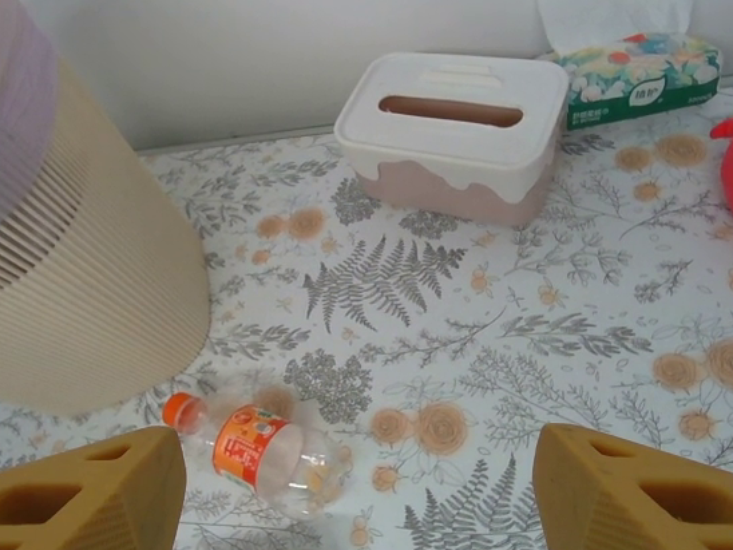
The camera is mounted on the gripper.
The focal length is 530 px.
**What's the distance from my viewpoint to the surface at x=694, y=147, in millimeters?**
471 millimeters

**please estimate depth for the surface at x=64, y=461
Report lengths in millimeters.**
77 millimeters

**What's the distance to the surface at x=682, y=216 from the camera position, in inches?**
17.5 inches

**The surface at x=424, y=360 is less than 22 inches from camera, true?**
yes

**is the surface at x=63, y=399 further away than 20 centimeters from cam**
yes

